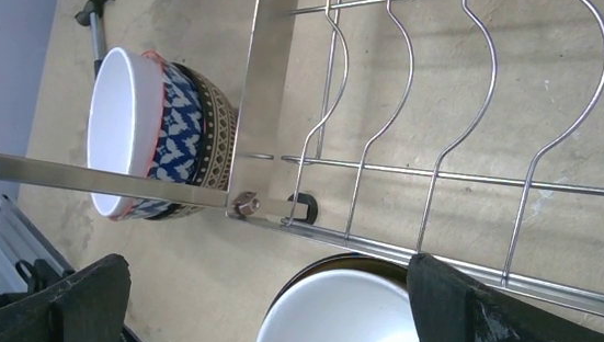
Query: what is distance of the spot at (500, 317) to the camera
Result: 9.3 cm or so.
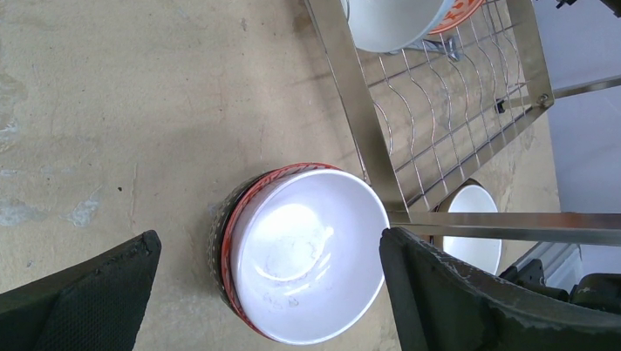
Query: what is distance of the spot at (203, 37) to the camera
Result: 28.9 cm or so.
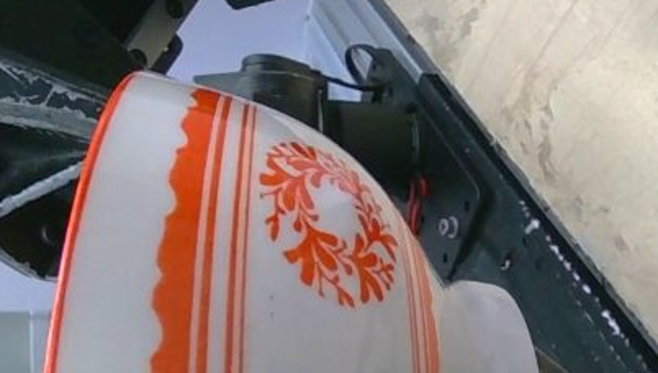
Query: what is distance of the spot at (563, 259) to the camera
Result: 34.5 cm or so.
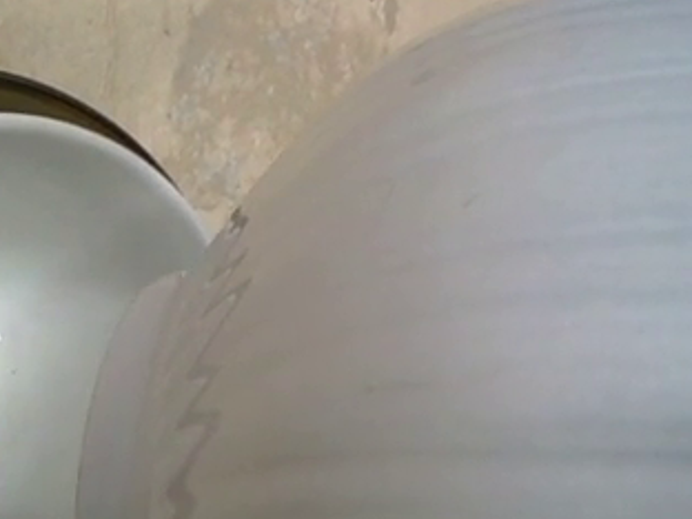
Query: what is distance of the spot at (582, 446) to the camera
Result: 6.1 cm or so.
